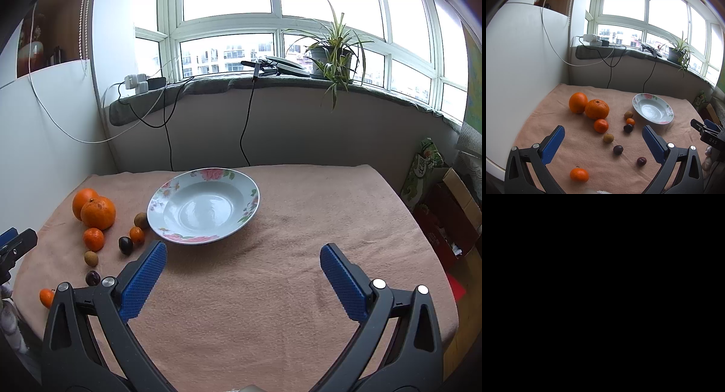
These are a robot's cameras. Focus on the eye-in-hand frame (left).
Measured point to point, the empty plate @ (169, 187) and pixel (343, 215) are 308 mm apart.
The empty plate @ (169, 187) lies at roughly 320 mm from the camera.
The distance from the camera to pixel (243, 256) is 229 mm.
Pixel (122, 255) lies at roughly 228 mm from the camera.
The estimated depth of pixel (343, 215) from the camera is 272 mm.
The distance between the lens and pixel (99, 84) is 419 mm.
